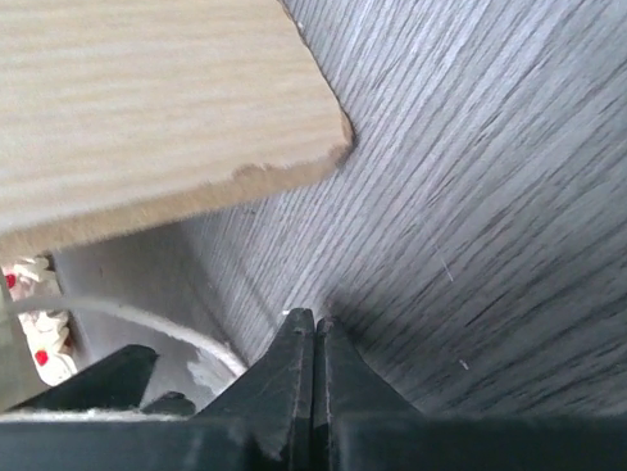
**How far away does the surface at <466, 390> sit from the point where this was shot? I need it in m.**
roughly 0.114 metres

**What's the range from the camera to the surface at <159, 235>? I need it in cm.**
roughly 26.1 centimetres

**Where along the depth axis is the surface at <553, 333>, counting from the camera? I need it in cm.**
roughly 9.2 centimetres

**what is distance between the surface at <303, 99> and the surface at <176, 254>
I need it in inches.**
roughly 5.8 inches

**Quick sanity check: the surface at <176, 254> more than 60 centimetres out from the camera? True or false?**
false

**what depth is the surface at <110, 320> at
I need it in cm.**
roughly 40.3 centimetres

